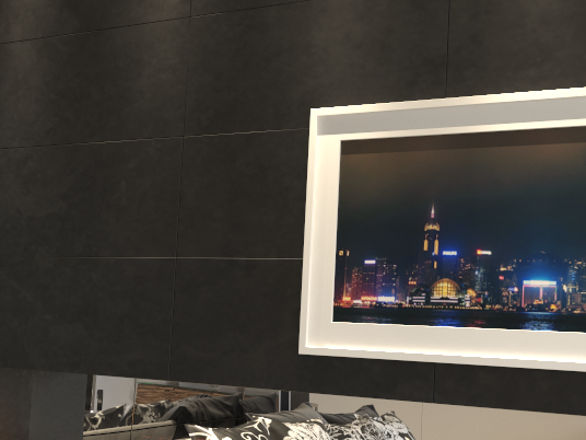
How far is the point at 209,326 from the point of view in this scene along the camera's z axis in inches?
131

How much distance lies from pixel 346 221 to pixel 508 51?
713mm

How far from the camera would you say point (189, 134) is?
3.46 m

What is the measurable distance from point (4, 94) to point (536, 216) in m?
2.20

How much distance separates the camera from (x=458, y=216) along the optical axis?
2.96 m

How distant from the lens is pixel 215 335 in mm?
3302

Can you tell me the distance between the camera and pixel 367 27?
319cm

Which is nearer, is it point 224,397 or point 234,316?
point 234,316

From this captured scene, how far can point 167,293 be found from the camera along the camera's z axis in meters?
3.41

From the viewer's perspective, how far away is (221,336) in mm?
3291

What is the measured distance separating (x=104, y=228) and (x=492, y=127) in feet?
4.85

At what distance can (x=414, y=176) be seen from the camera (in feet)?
9.97

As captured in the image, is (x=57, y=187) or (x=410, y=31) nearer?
(x=410, y=31)

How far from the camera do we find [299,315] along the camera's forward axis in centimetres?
317

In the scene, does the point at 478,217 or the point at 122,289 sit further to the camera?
the point at 122,289

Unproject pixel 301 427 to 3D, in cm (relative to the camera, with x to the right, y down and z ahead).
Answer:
(3, 76, 352)

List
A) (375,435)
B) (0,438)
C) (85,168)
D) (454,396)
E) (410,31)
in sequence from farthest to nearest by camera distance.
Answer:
(0,438), (85,168), (375,435), (410,31), (454,396)

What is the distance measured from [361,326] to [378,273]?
0.18 metres

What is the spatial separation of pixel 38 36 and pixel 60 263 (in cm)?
92

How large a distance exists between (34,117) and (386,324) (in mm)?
1702

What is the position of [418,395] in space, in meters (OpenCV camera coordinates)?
(0.38, 0.53, 2.95)

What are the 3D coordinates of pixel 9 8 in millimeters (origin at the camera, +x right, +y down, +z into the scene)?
(-1157, -861, 3952)

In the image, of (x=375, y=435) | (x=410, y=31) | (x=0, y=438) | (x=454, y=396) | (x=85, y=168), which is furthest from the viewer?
(x=0, y=438)
